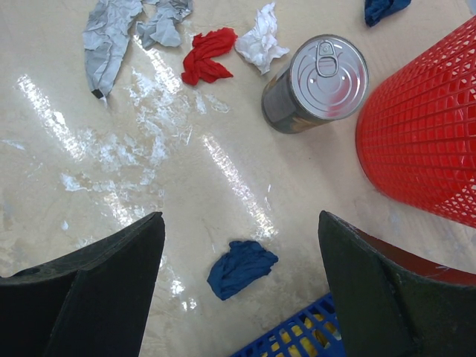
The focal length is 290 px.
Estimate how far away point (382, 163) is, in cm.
32.4
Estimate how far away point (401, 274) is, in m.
0.073
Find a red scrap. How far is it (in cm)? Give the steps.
Pixel: (217, 42)
Opposite edges: (206, 81), (212, 31)
Apparent size = √((212 - 206)² + (81 - 31)²) = 50 px
Real size ≈ 5.8 cm
Distance from the camera = focal length · real size / apparent size = 290 · 5.8 / 50 = 33.6 cm
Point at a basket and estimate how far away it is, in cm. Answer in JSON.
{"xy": [309, 334], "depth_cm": 31.6}
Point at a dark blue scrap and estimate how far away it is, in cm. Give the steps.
Pixel: (248, 262)
Opposite edges: (220, 298), (259, 244)
Apparent size = √((259 - 220)² + (298 - 244)²) = 67 px
Real size ≈ 7.5 cm
Distance from the camera = focal length · real size / apparent size = 290 · 7.5 / 67 = 32.5 cm
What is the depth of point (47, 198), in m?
0.318
